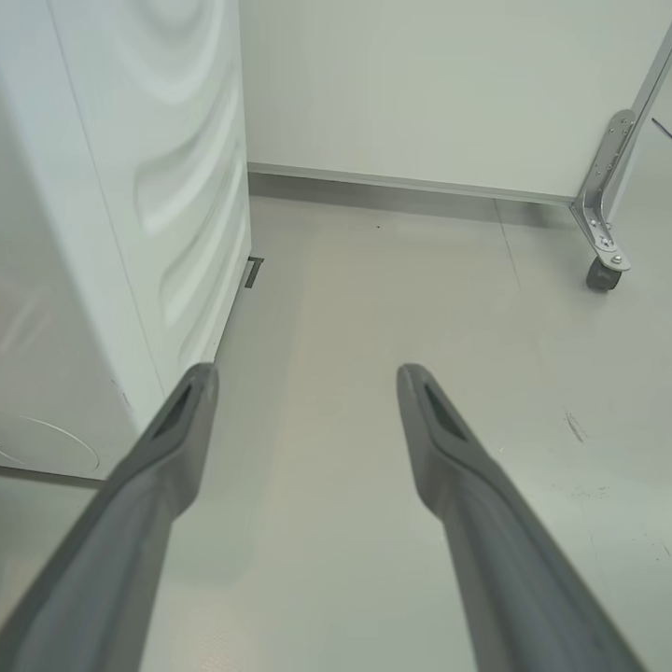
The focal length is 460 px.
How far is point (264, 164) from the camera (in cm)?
85.3
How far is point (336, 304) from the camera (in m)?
0.724
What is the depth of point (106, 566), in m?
0.062
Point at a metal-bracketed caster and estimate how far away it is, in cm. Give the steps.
Location: (609, 264)
Edges: (599, 289), (604, 132)
Span in the image = sqrt((604 - 599)^2 + (289 - 132)^2) = 157 px
Actual span: about 25.5 cm
Depth = focal length * actual span / span in the image = 460 * 25.5 / 157 = 74.7 cm
